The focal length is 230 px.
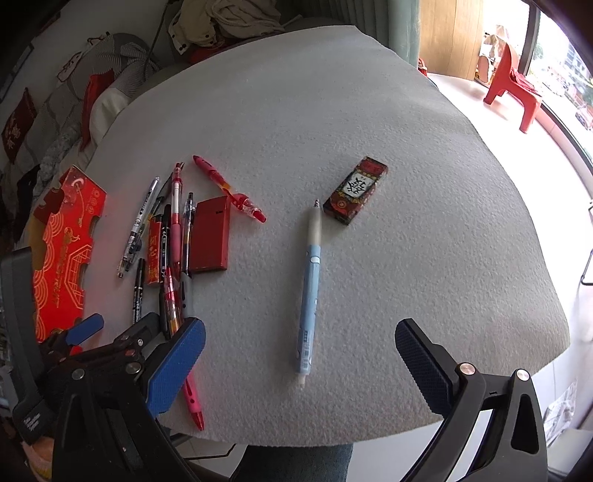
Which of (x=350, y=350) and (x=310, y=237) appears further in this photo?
(x=310, y=237)

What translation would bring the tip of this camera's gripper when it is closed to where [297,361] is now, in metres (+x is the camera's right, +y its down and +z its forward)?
(-0.002, 0.032, 0.002)

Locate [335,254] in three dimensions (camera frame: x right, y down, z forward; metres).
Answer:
(0.026, 0.001, 0.160)

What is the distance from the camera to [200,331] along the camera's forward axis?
0.105 meters

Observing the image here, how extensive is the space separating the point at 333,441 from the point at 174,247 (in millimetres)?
198

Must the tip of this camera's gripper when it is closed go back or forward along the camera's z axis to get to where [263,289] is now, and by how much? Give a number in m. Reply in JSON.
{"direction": "forward", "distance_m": 0.032}

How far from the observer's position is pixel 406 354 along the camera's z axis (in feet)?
0.301

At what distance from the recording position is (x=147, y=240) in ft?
0.674

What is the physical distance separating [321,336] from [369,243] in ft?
0.241

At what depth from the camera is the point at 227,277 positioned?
170 millimetres

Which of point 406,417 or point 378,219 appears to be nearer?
point 406,417

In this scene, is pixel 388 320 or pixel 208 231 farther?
pixel 208 231

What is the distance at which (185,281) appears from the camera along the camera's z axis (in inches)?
6.58

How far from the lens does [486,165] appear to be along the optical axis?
162 millimetres

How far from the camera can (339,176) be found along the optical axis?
18.4 cm

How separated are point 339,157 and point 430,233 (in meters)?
0.104

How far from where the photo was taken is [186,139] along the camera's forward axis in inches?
10.13

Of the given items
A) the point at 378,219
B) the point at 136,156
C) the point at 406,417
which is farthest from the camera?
the point at 136,156

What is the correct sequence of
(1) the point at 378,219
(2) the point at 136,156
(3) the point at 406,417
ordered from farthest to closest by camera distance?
(2) the point at 136,156 > (1) the point at 378,219 > (3) the point at 406,417

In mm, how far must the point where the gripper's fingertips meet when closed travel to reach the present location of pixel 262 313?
37

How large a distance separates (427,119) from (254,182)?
0.669 ft

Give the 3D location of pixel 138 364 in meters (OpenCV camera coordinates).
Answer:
(-0.058, 0.041, 0.060)

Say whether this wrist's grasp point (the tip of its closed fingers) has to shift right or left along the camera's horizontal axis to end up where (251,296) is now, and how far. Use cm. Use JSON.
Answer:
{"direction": "left", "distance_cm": 3.5}

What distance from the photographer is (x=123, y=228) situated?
22.4 cm

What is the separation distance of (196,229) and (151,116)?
0.368 metres

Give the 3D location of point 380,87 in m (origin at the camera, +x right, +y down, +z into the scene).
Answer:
(0.108, -0.218, 0.228)

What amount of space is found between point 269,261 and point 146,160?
0.884ft
